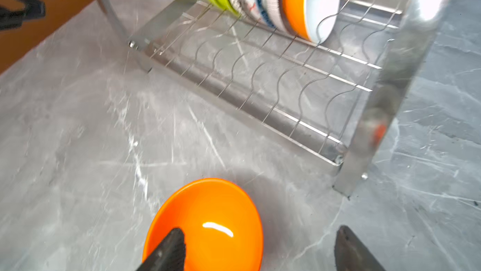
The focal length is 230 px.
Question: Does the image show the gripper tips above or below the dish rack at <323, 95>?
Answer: below

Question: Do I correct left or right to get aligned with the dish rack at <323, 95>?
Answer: right

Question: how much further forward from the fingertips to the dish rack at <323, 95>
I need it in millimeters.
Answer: 261

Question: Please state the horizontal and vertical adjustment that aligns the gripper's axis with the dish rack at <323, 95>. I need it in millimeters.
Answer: right: 94 and down: 57

